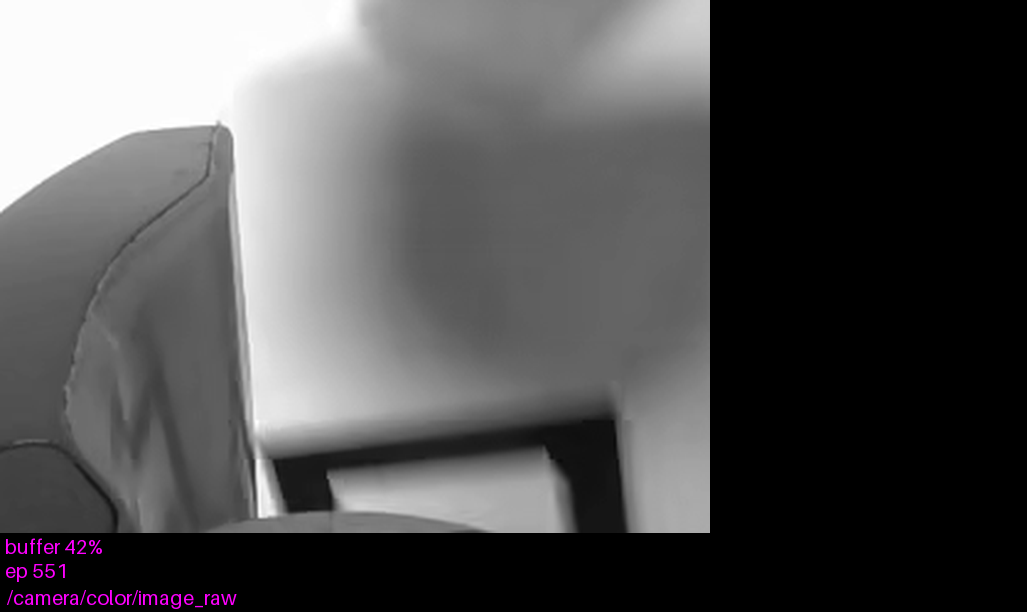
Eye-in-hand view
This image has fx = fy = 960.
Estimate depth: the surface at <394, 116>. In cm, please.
22.7 centimeters.
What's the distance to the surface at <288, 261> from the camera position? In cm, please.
24.6 centimeters.
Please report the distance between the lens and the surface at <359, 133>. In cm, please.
22.9 centimeters.
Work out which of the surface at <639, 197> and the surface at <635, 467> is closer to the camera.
The surface at <639, 197>.
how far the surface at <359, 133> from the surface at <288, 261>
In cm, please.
3.9 centimeters.
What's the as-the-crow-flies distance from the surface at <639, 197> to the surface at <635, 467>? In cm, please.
8.1 centimeters.
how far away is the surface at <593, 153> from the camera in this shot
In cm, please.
23.1 centimeters.
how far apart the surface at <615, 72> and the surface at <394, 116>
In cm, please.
5.0 centimeters.
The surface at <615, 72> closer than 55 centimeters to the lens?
Yes.
